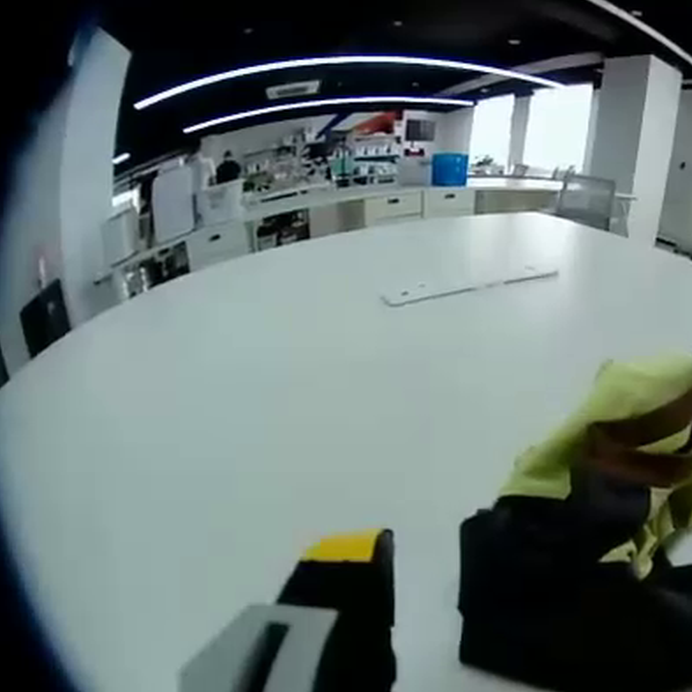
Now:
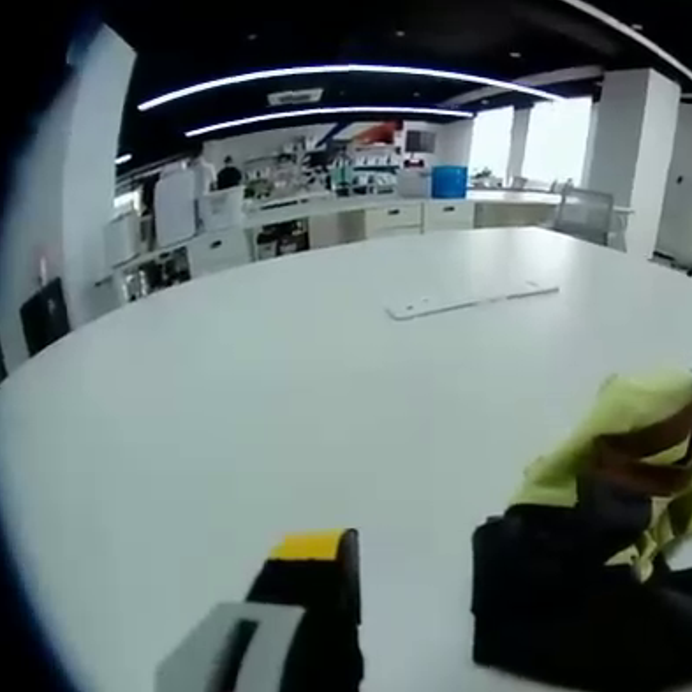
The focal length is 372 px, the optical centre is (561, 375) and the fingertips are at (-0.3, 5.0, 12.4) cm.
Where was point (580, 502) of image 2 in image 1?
[573, 494]
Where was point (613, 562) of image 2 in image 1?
[608, 559]
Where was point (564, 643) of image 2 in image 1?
[553, 644]
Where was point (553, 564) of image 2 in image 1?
[544, 560]
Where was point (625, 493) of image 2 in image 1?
[621, 484]
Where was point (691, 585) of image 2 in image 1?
[685, 583]
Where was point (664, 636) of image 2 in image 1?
[659, 637]
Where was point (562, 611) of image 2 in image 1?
[552, 610]
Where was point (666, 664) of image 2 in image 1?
[660, 667]
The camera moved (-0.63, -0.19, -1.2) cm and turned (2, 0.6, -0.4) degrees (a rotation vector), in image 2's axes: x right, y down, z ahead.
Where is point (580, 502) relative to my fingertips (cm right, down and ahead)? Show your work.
Match in image 1: (573, 494)
Lens distortion: small
Without the rotation = (573, 494) rotated by (-2, -0.6, 0.4) degrees = (568, 509)
Shift in x = 568 - 580 = -12 px
Pixels from centre = 568 - 561 = 7 px
Depth = (focal length × move right - pixels from centre × move ahead) / shift = (372 × (-0.63) - 7 × (-1.2)) / (-12) = (-234.36 - (-8.4)) / (-12) = -225.96 / (-12) = 18.8 cm
Right of the camera ≈ 1.0 cm
Down from the camera ≈ 6.7 cm
From the fingertips = (right, down, depth) - fingertips = (1.0, 6.7, 18.8) - (-0.3, 5.0, 12.4) = (1.3, 1.7, 6.4) cm
Would closing now pinch that exact spot? no
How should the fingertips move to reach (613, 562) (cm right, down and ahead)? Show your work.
Match in image 1: (608, 559)
Lens distortion: too large to triangulate
Depth by eye ≈ 16.4 cm
Right of the camera ≈ 2.6 cm
Down from the camera ≈ 9.1 cm
From the fingertips = (right, down, depth) - fingertips = (2.6, 9.1, 16.4) - (-0.3, 5.0, 12.4) = (2.9, 4.1, 4.0) cm
Would closing now pinch that exact spot? no
